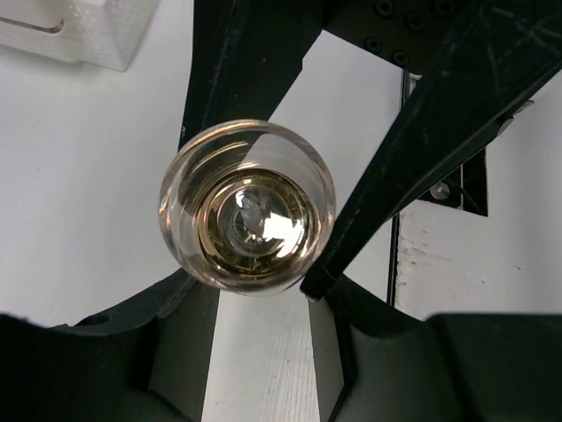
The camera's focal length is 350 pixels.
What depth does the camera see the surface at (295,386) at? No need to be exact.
~0.36 m
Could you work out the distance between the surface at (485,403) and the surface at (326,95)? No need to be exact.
~0.51 m
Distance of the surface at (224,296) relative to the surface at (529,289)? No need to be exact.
~0.39 m
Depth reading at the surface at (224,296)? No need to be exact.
~0.38 m
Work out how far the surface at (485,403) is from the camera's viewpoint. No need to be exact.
~0.03 m
